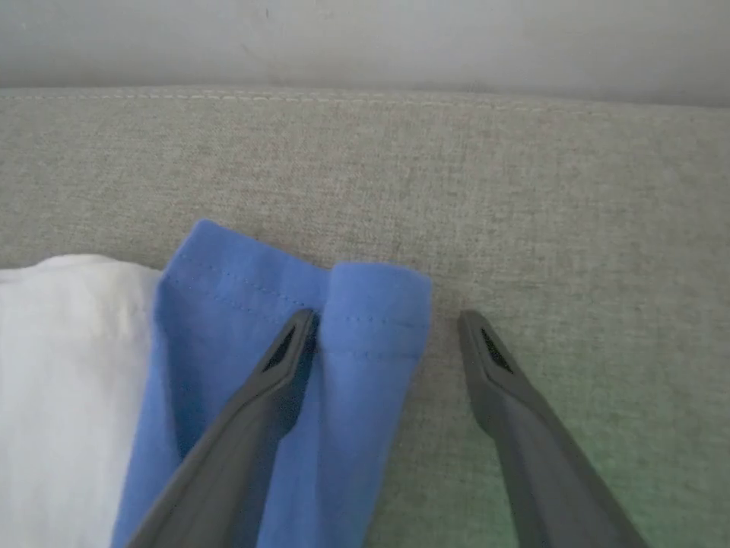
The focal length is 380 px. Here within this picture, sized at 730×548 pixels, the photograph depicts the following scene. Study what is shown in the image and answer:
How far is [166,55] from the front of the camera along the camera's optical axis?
0.814ft

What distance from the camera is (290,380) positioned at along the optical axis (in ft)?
0.281

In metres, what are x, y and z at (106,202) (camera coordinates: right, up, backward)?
(-0.103, 0.028, -0.154)

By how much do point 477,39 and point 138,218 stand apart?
0.192 meters

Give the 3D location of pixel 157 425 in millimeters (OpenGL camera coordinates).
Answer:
(-57, -42, -106)

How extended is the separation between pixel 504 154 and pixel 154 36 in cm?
23.0

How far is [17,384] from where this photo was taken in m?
0.121

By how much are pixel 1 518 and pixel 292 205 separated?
0.131m

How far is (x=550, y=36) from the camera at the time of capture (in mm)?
192

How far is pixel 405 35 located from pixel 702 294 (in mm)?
190

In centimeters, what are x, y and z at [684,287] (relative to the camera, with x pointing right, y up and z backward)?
(9.8, -0.4, -10.8)

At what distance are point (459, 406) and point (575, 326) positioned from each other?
0.140ft

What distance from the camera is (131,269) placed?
12.6cm

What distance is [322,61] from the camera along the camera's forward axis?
0.772 feet

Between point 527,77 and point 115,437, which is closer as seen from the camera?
point 115,437

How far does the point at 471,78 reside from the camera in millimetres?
231

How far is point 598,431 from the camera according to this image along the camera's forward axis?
3.81 inches

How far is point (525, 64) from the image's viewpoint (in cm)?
21.4

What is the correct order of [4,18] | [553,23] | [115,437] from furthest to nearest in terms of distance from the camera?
[4,18], [553,23], [115,437]

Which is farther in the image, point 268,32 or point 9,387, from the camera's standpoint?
point 268,32

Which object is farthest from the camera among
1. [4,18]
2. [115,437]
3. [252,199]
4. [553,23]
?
[4,18]

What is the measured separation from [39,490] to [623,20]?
0.300 metres

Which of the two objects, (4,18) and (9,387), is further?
(4,18)
